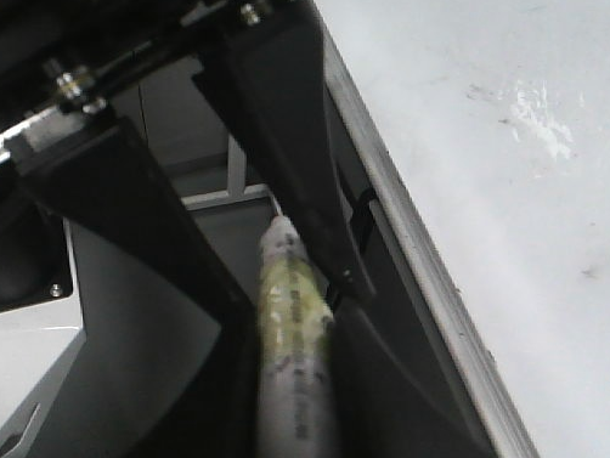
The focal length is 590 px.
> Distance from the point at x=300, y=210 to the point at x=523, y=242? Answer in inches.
9.2 inches
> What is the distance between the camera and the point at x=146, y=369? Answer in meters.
1.237 meters
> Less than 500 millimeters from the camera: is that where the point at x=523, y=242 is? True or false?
true
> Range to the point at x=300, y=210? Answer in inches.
5.3 inches
